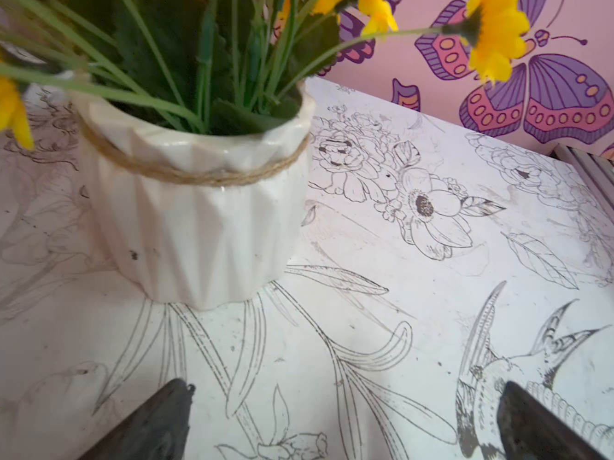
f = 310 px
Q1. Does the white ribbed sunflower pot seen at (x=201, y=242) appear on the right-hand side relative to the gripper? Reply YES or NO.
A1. NO

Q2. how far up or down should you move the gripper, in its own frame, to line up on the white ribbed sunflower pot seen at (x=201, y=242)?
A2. The gripper should go 1.2 in up.

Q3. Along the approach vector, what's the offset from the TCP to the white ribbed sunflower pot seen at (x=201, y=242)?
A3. 1.5 in more.

